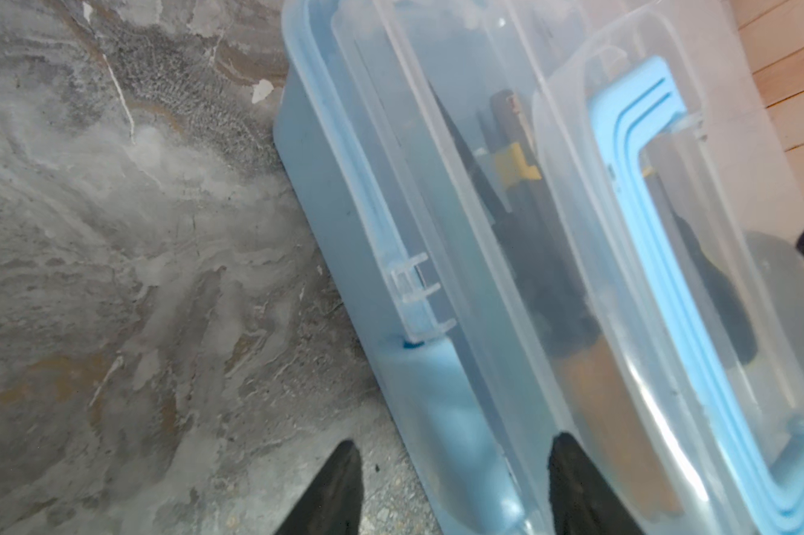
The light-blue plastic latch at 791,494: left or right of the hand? right
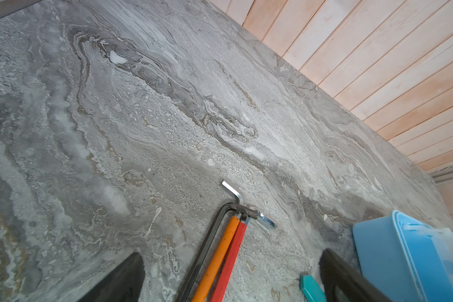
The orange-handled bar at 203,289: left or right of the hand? left
